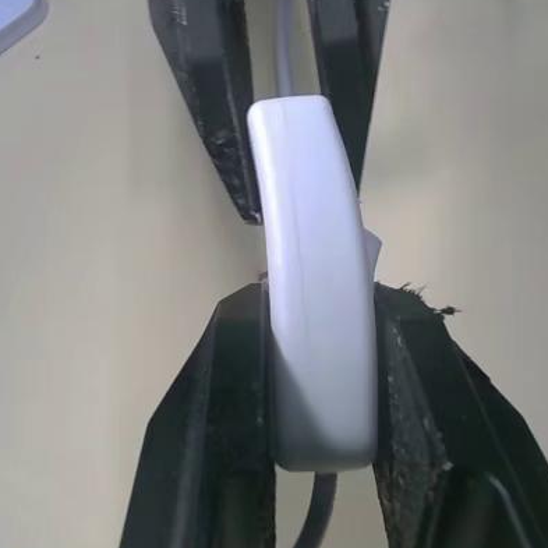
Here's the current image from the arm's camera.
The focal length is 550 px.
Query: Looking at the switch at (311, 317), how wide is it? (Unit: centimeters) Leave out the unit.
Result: 1.4
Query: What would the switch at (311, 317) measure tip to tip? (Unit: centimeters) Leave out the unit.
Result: 5.5
